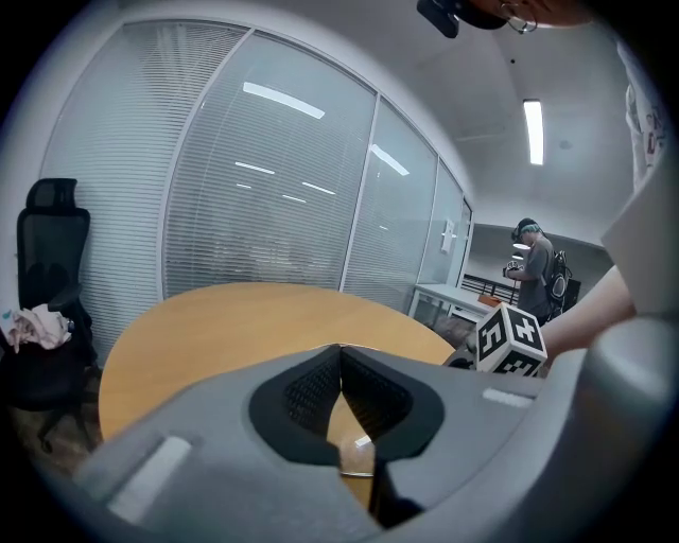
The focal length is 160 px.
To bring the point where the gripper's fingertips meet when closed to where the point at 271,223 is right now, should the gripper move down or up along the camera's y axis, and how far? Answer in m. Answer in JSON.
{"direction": "up", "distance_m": 0.297}

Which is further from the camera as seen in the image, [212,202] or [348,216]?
[348,216]

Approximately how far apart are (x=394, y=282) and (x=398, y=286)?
0.340 ft

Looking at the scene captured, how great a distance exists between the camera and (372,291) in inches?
53.26

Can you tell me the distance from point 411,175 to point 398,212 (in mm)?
422

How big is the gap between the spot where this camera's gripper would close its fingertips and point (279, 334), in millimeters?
354

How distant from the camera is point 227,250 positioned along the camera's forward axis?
720mm

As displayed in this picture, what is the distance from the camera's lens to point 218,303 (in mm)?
467

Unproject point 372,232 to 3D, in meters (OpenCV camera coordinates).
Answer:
(0.259, -0.274, 1.202)

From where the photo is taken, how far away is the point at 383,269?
4.489 ft

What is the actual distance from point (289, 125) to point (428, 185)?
1497mm

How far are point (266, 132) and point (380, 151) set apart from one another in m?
0.836

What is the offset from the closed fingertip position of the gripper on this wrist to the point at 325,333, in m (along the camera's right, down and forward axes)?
(-0.049, 0.139, 0.340)

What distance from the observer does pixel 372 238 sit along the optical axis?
121.4 cm

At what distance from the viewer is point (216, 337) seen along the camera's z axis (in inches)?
12.21

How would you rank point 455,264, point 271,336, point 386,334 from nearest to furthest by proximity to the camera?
point 271,336 < point 386,334 < point 455,264

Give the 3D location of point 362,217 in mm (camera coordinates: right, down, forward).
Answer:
(165, -362, 1113)

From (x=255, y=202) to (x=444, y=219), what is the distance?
2.180m

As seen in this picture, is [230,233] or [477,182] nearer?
[230,233]

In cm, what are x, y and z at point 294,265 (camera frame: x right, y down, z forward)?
(-26.7, -1.6, 93.3)

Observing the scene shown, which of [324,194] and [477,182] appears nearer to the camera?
[324,194]

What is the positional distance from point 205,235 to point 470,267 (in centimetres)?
483.3

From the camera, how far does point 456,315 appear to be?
110.88 inches

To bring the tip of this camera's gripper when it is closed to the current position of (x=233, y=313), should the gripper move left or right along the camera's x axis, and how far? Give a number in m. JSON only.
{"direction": "left", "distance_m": 0.338}

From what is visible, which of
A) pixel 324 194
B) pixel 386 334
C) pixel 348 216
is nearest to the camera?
pixel 386 334

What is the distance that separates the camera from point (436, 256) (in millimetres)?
1934

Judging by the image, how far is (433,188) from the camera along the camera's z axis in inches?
62.57
